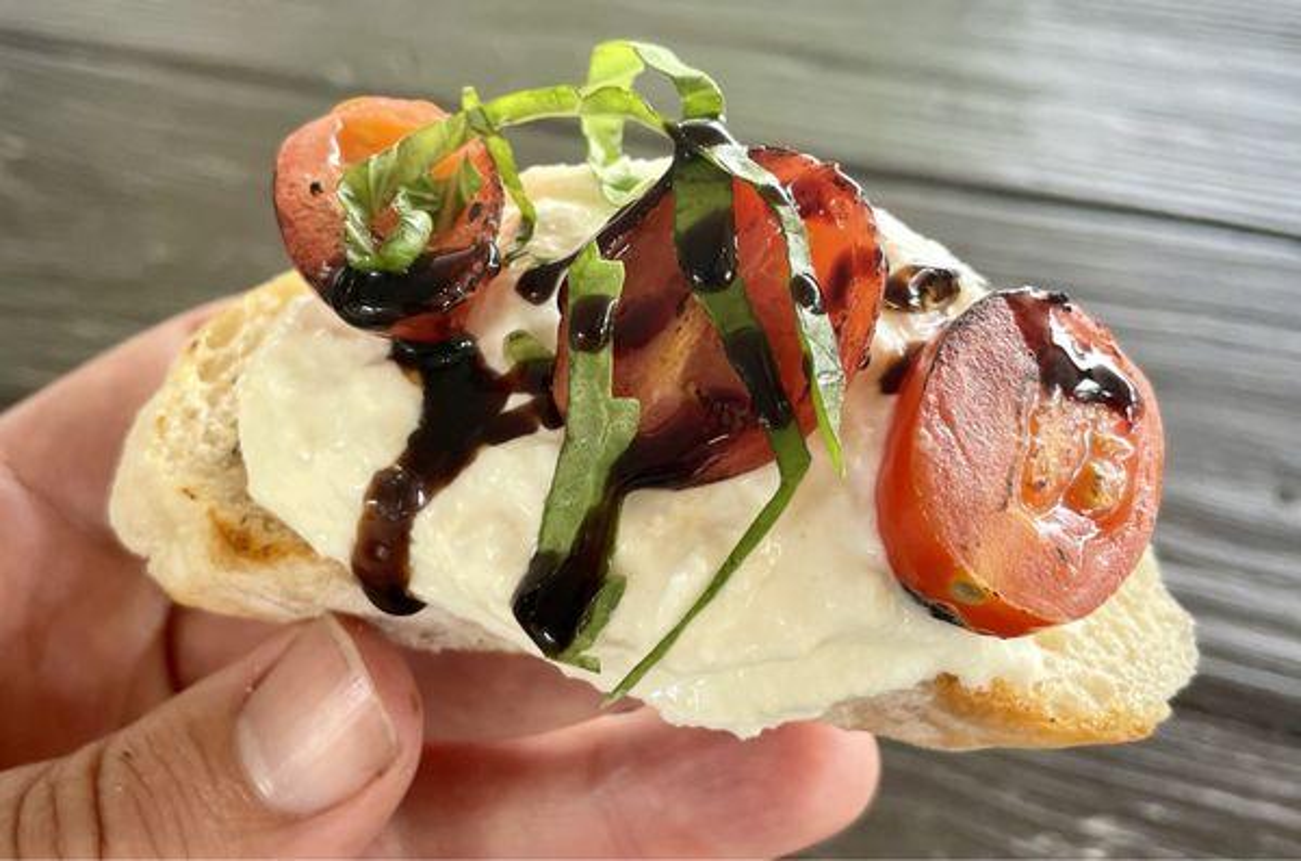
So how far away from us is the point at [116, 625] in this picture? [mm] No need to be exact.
237 millimeters
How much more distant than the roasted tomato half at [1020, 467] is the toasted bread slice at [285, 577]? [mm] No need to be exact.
28 millimeters
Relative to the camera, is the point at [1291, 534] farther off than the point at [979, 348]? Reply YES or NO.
YES
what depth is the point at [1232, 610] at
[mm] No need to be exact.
243 millimeters
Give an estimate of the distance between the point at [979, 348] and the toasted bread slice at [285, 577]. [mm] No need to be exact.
73 millimeters
